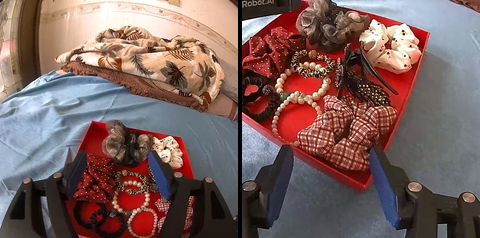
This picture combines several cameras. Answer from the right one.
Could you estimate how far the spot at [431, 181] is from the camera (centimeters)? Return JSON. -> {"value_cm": 18.0}
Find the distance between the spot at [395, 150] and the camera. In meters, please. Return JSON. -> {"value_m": 0.196}
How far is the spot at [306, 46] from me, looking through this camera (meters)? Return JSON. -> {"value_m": 0.256}
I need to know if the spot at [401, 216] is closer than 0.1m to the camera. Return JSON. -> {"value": true}
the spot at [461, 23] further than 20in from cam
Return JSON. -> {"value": false}
